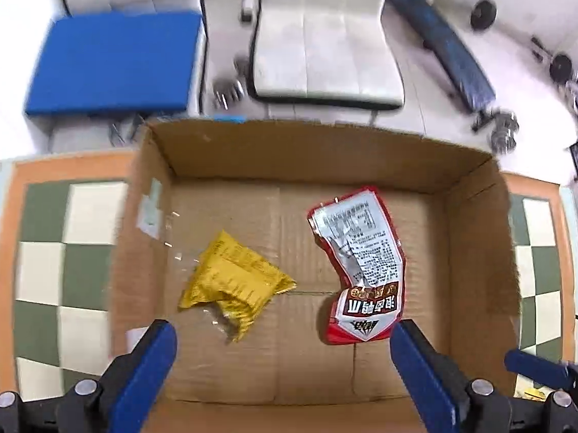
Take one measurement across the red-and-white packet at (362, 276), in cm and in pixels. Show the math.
True size ≈ 15.1 cm
Endpoints: (348, 194), (373, 340)
Size in pixels = sqrt((373 - 348)^2 + (340 - 194)^2) = 148 px
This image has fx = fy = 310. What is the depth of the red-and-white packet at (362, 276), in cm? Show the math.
Depth = focal length * true size / size in pixels = 310 * 15.1 / 148 = 31.6 cm
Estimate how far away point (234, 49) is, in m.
1.192
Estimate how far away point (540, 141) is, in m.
1.295
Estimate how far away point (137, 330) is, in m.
0.228
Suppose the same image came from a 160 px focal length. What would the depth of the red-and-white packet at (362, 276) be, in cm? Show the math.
Depth = focal length * true size / size in pixels = 160 * 15.1 / 148 = 16.3 cm
